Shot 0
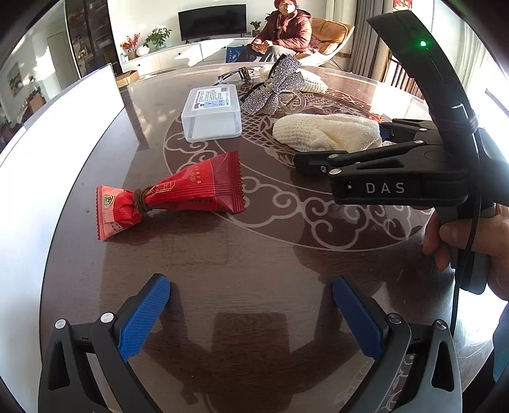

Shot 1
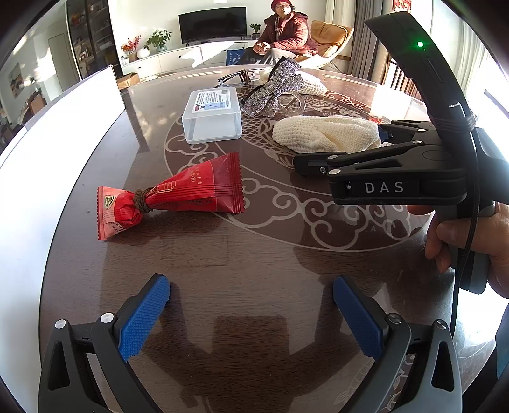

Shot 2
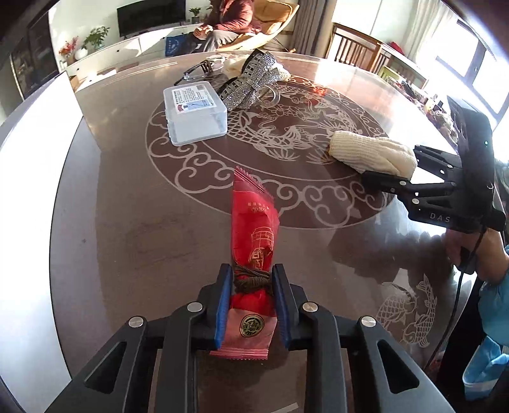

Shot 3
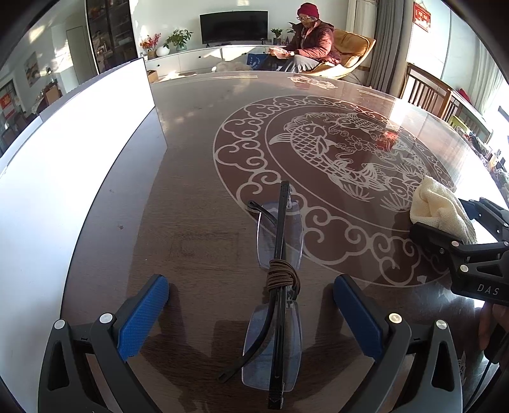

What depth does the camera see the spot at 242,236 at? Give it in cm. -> Looking through the camera, the spot at 242,236 is about 14.2 cm away.
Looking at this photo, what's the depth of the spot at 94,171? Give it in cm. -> Measured from the camera, the spot at 94,171 is 15.8 cm away.
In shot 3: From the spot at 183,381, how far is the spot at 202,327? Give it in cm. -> The straight-line distance between the spot at 183,381 and the spot at 202,327 is 4.0 cm.
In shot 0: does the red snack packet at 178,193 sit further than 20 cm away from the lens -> no
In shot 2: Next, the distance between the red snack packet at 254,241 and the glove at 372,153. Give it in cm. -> The estimated distance from the glove at 372,153 to the red snack packet at 254,241 is 15.9 cm.
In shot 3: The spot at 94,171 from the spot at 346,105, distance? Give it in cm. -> In the real scene, the spot at 94,171 and the spot at 346,105 are separated by 41.2 cm, point to point.
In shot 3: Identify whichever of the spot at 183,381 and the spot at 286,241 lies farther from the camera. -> Of the pair the spot at 183,381 and the spot at 286,241, the one farther out is the spot at 286,241.
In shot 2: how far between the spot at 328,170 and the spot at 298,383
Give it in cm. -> The real-world distance between the spot at 328,170 and the spot at 298,383 is approximately 20.4 cm.
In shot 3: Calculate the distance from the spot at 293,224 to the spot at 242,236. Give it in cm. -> Between the spot at 293,224 and the spot at 242,236, the distance is 4.0 cm.
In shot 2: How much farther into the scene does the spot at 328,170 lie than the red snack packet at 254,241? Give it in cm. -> Taking the red snack packet at 254,241 as the reference, the spot at 328,170 is farther away by 8.4 cm.
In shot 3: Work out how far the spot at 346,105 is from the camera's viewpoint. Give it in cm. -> The spot at 346,105 has a depth from the camera of 29.5 cm.
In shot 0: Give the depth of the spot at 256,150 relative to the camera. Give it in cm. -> Measured from the camera, the spot at 256,150 is 19.0 cm away.
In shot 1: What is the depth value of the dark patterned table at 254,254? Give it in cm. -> The distance between the lens and the dark patterned table at 254,254 is 13.4 cm.
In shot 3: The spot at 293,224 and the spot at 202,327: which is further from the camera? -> Between the spot at 293,224 and the spot at 202,327, the object deeper in the scene is the spot at 293,224.
